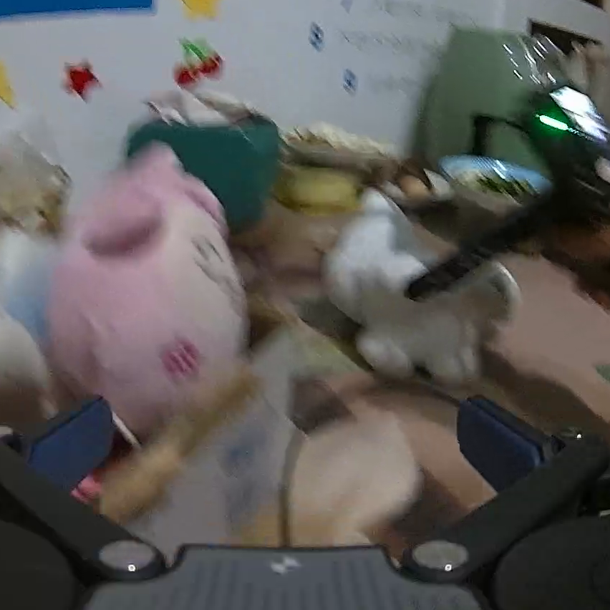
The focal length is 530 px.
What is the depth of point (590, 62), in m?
0.99
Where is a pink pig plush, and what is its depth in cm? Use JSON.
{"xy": [146, 294], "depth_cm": 19.4}
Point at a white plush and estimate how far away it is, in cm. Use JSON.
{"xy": [437, 333], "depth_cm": 41.2}
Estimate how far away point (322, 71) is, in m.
0.88
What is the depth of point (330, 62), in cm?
88.1
